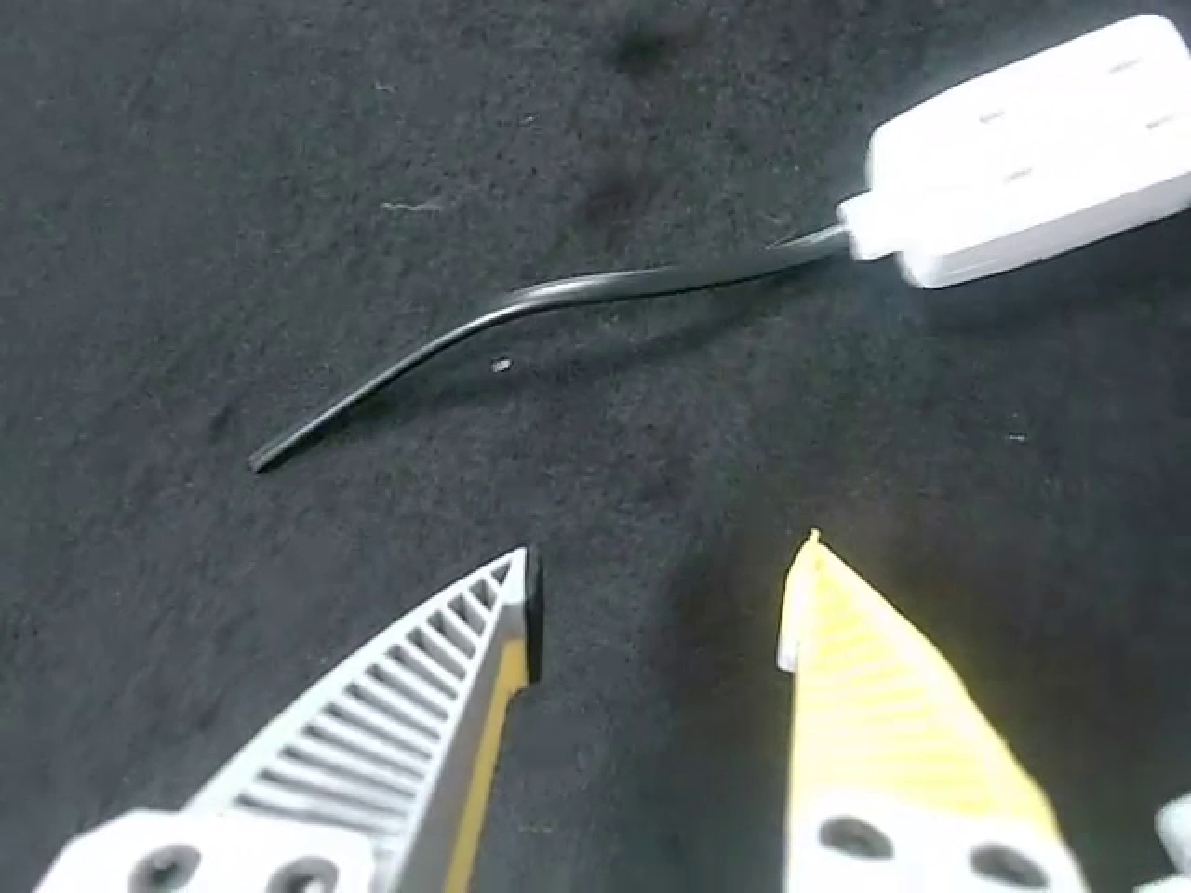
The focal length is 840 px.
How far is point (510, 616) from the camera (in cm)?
11.5
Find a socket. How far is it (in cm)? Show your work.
Pixel: (1043, 151)
Opposite edges: (992, 71), (1057, 255)
Span in the image = sqrt((1057 - 992)**2 + (255 - 71)**2) = 195 px
Real span ~ 3.4 cm
Distance from the camera = focal length * real span / span in the image = 840 * 3.4 / 195 = 14.6 cm
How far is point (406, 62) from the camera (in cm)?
20.4
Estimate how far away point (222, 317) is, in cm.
19.7
